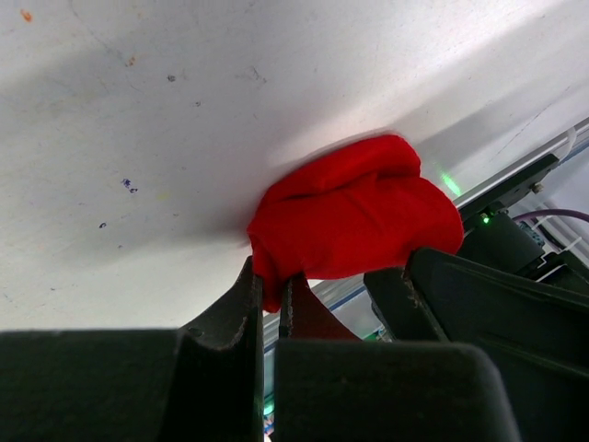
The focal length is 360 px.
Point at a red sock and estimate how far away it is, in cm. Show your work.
Location: (354, 216)
Opposite edges: (327, 153), (366, 272)
Span in pixels = sqrt((366 - 327)^2 + (272 - 153)^2) = 125 px
Real span ≈ 4.8 cm
Distance = focal length * real span / span in pixels = 360 * 4.8 / 125 = 13.8 cm
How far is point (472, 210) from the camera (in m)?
0.315
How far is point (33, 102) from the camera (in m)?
0.068
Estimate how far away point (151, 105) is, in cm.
8.2
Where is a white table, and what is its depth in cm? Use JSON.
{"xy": [139, 110], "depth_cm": 8.2}
